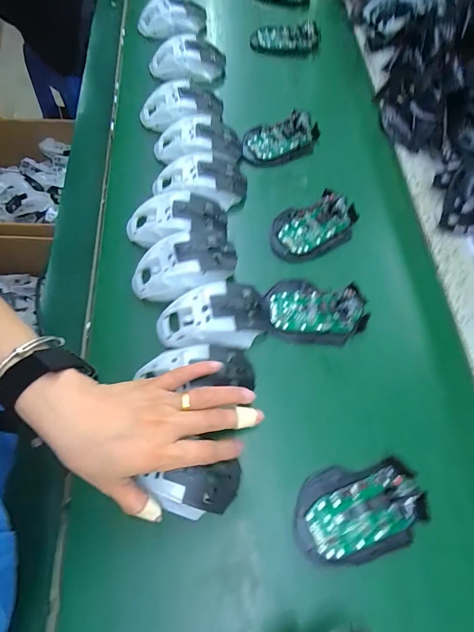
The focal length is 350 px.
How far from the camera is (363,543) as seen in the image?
296mm

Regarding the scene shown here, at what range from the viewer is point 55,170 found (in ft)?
3.366

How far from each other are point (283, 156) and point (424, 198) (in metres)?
0.197

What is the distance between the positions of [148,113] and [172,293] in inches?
11.52

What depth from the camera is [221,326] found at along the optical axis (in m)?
0.345

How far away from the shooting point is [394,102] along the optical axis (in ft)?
1.767

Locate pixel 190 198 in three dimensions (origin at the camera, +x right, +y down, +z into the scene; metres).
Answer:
(-0.054, -0.137, 0.408)

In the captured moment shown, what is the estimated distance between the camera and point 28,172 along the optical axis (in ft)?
3.285

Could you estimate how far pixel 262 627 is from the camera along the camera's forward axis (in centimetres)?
27.8

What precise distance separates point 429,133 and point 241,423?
1.595 ft

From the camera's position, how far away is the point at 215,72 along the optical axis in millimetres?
545

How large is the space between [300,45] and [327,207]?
0.364 m

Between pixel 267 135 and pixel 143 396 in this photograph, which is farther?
pixel 267 135

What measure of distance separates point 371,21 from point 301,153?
0.342 m

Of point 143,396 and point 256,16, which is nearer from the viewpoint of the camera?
point 143,396

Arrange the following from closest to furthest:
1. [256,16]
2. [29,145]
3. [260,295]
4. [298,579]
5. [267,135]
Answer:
[298,579], [260,295], [267,135], [256,16], [29,145]

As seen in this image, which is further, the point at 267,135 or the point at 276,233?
the point at 267,135

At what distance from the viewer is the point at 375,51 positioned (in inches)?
24.19

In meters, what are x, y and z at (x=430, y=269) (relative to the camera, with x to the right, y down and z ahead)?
(0.232, -0.056, 0.422)

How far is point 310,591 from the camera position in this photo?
0.944 ft

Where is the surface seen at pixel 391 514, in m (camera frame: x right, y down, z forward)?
(0.134, 0.172, 0.305)

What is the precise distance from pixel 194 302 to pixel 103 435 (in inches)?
6.14

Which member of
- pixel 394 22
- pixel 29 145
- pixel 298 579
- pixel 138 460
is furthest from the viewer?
pixel 29 145
